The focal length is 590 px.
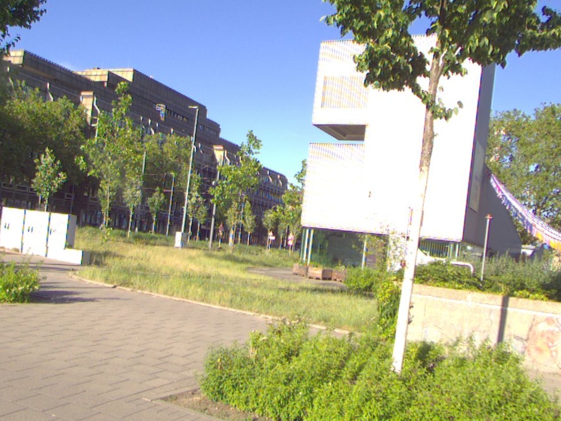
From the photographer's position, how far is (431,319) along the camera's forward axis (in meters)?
8.86

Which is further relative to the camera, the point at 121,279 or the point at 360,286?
the point at 360,286

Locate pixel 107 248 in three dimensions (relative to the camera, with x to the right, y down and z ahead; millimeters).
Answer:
(-7426, 1563, 24707)

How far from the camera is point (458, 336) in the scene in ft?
28.4

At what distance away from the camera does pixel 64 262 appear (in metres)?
18.1

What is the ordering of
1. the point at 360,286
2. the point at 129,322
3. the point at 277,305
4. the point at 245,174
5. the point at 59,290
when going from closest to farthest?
the point at 129,322 < the point at 59,290 < the point at 277,305 < the point at 360,286 < the point at 245,174

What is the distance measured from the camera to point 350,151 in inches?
1385

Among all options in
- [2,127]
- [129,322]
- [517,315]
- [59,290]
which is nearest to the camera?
[129,322]

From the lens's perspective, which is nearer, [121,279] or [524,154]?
[121,279]

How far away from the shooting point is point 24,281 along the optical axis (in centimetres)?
839

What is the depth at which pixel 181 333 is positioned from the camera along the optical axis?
7.62 metres

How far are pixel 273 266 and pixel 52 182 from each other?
17617mm

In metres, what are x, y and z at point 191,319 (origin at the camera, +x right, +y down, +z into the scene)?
(-1.37, 1.60, 8.82)

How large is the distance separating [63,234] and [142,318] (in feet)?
36.8

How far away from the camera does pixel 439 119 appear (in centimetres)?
528

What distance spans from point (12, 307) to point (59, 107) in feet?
248

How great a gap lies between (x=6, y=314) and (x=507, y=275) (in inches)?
468

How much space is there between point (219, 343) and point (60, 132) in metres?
73.1

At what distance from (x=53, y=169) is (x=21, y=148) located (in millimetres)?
29228

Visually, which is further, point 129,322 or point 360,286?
point 360,286

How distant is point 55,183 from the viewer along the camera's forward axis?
135ft

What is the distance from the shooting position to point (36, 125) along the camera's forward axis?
72287 millimetres

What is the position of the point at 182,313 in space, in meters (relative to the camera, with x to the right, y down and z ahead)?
(-1.59, 1.60, 9.32)
